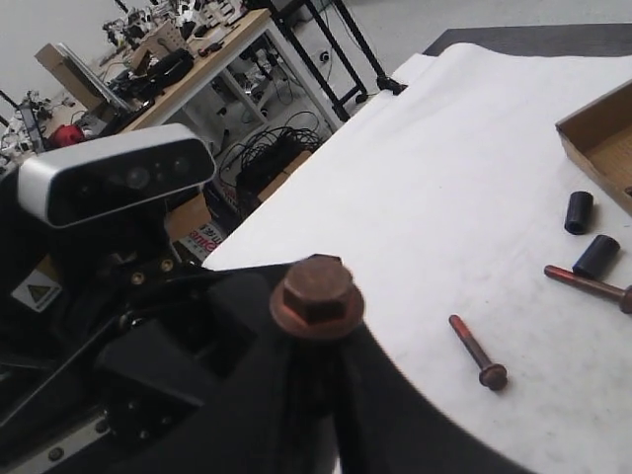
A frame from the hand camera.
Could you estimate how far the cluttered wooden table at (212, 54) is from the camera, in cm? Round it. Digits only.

179

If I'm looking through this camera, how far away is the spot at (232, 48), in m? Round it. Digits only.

1.78

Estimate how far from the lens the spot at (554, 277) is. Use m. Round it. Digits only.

0.38

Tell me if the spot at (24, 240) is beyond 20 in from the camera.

No

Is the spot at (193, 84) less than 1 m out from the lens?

No

